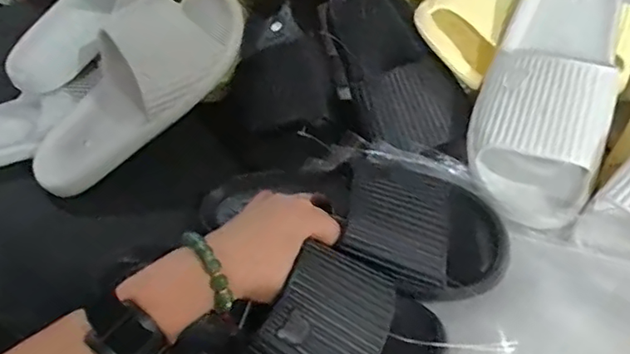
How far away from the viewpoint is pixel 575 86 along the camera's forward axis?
0.497 meters

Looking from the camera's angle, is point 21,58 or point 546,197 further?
point 21,58

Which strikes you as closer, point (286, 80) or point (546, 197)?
point (546, 197)

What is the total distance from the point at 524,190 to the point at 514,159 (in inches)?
1.15

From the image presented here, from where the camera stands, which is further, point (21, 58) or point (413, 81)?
point (21, 58)

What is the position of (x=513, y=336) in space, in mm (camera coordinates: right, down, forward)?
(148, 119, 443)

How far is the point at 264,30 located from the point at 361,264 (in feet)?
1.195

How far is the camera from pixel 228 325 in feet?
1.257

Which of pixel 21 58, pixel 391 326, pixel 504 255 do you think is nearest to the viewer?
pixel 391 326

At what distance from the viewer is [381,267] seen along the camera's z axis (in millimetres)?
447

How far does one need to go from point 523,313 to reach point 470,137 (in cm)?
16.6

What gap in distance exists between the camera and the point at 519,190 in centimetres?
50.6

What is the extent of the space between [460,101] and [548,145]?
9.4 cm

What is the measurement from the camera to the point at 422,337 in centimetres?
43.1

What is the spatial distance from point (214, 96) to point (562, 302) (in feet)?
1.228

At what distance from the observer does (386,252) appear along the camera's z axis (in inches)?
17.79

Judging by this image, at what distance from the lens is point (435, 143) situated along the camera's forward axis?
1.825ft

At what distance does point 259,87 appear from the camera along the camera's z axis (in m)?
0.606

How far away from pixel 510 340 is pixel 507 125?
18.5 cm

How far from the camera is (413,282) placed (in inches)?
17.78

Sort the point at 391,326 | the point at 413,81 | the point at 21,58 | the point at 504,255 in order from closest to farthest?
1. the point at 391,326
2. the point at 504,255
3. the point at 413,81
4. the point at 21,58

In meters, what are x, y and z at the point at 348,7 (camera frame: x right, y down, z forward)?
(0.037, -0.185, 0.652)

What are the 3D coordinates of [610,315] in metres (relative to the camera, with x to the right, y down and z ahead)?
(0.219, 0.103, 0.443)
